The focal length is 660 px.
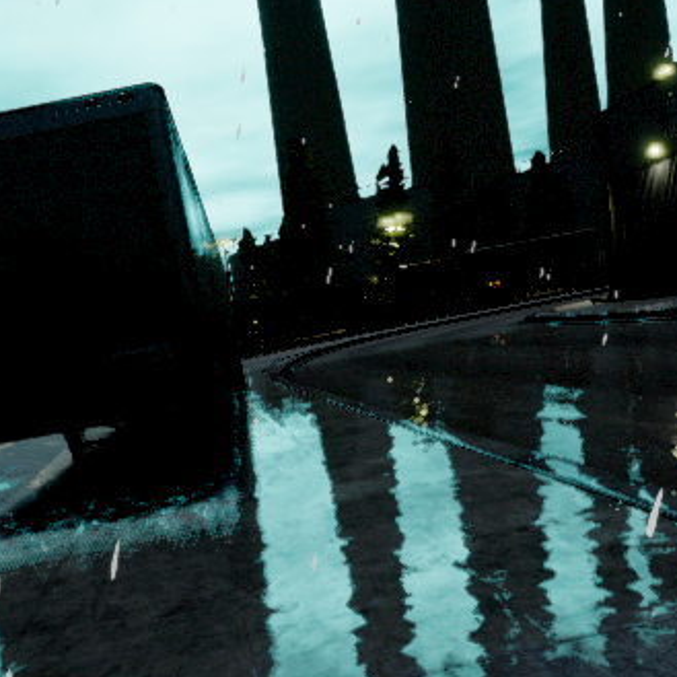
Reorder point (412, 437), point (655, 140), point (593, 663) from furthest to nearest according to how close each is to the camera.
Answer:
1. point (655, 140)
2. point (412, 437)
3. point (593, 663)

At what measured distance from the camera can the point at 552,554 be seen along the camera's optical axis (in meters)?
3.64

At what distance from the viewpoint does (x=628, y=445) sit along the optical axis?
6.86 m

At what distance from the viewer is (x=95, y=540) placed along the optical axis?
517cm

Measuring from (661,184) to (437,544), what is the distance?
2755 cm

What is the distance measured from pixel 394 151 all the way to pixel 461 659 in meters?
65.8

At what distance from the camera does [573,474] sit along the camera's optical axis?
5.08 meters

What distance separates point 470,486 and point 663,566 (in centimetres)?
198

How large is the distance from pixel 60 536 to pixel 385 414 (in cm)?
511

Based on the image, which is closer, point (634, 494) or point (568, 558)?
point (568, 558)

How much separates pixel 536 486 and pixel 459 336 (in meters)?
25.9

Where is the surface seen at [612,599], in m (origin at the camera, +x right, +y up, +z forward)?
(1.22, -1.20, 3.03)

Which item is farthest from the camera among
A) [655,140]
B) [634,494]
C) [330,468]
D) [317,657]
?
[655,140]

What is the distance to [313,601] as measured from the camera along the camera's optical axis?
11.1 ft

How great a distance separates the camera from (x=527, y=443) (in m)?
7.60

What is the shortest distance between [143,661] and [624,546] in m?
2.60

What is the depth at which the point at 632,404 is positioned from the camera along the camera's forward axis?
8937 mm

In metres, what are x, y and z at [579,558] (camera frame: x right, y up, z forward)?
(1.25, -1.19, 3.54)

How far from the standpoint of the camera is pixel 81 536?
211 inches

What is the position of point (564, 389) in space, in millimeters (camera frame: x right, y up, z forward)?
(3492, -924, 10973)

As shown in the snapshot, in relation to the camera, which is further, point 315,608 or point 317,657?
point 315,608

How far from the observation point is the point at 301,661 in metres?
2.75

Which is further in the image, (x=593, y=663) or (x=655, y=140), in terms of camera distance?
(x=655, y=140)
